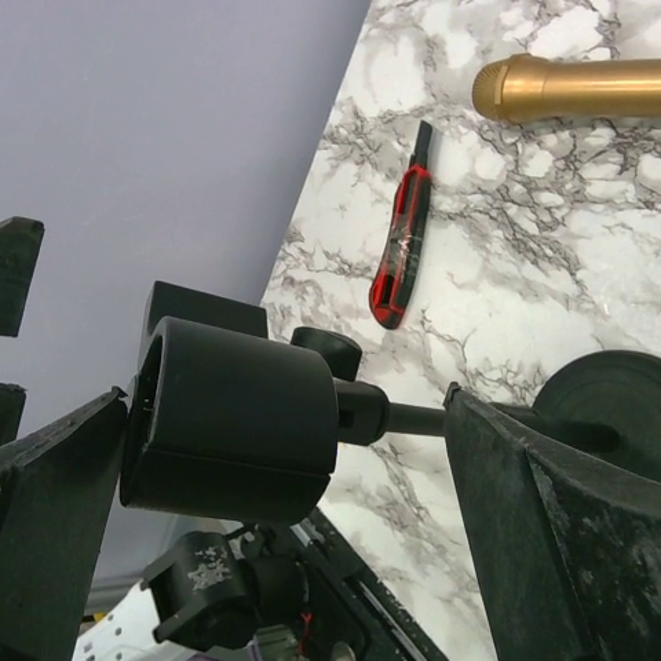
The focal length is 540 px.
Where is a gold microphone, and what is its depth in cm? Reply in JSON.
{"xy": [522, 88], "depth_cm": 37.5}
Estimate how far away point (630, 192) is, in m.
0.35
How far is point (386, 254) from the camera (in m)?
0.49
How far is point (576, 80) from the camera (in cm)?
35.1
